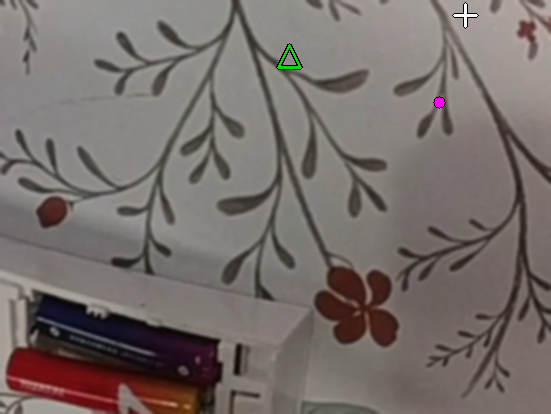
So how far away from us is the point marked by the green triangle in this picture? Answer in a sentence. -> The point marked by the green triangle sits 12.4 cm from the camera.
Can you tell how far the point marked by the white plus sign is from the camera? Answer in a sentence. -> The point marked by the white plus sign appears at a camera distance of 11.1 cm.
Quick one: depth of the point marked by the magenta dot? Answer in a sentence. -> The point marked by the magenta dot appears at a camera distance of 11.6 cm.
